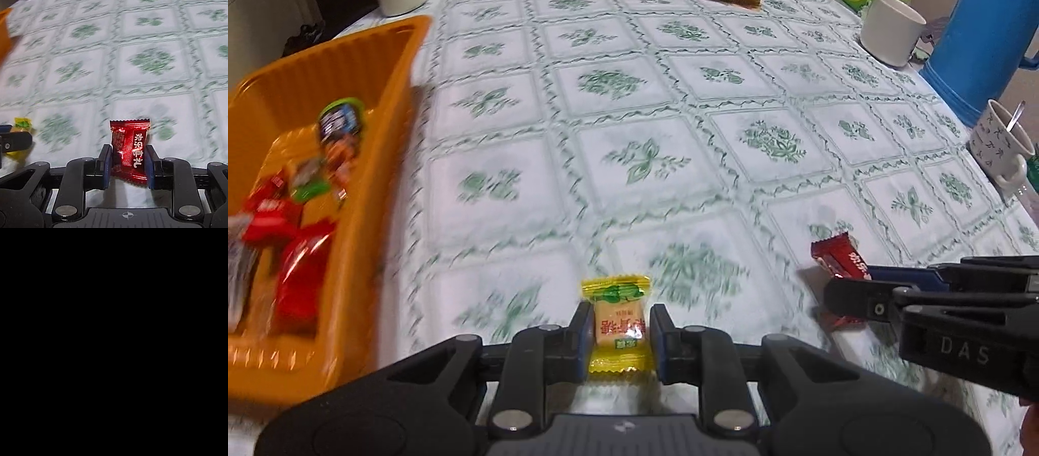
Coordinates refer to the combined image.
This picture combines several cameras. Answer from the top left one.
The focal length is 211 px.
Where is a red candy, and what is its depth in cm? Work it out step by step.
Location: (130, 150)
Edge pixels: (129, 120), (133, 183)
Span in the image = sqrt((133 - 129)^2 + (183 - 120)^2) = 63 px
Real span ≈ 4.7 cm
Depth = focal length * real span / span in the image = 211 * 4.7 / 63 = 15.7 cm
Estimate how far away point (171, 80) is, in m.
0.22
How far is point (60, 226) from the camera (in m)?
0.05
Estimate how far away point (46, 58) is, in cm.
29.5
